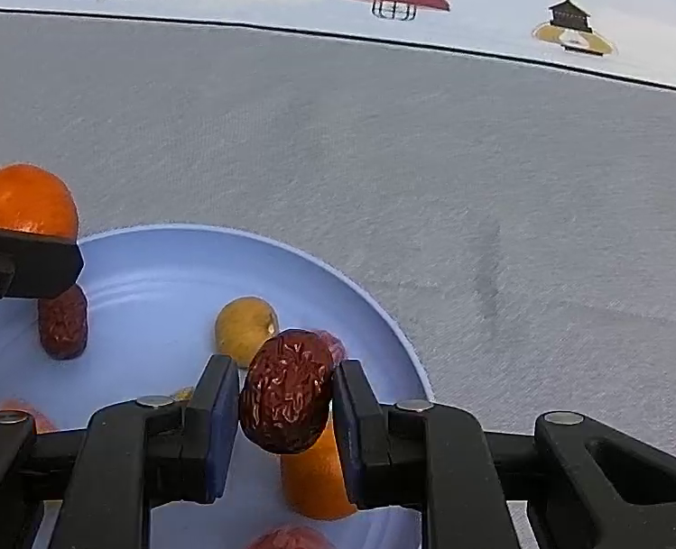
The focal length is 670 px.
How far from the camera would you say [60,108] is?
379 millimetres

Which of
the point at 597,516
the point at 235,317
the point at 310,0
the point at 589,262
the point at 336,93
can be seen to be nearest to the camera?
the point at 597,516

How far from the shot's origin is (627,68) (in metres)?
0.444

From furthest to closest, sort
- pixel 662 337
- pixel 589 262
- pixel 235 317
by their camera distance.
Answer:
pixel 589 262
pixel 662 337
pixel 235 317

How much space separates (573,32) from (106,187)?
0.359m

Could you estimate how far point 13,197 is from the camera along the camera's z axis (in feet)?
0.584

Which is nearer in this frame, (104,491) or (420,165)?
(104,491)

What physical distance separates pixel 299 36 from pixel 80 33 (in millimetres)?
158

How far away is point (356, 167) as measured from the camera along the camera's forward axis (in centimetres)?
36.0

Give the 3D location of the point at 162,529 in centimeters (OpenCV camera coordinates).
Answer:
(-6.2, 9.4, 22.9)

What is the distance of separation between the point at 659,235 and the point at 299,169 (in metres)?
0.201

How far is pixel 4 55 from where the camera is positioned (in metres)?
0.414

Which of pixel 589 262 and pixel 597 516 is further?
pixel 589 262

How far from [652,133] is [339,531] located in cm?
32.2

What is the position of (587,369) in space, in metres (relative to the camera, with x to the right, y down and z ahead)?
(0.111, 0.043, 0.284)

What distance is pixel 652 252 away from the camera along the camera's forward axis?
1.086 ft

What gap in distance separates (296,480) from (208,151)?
0.203 meters

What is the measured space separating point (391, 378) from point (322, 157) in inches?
5.90

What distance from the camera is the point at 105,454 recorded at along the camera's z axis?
0.266 ft

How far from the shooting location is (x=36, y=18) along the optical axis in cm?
44.6

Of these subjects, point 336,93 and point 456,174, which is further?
point 336,93

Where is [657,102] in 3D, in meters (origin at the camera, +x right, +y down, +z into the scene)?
(0.224, -0.115, 0.421)

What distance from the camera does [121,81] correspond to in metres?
0.399
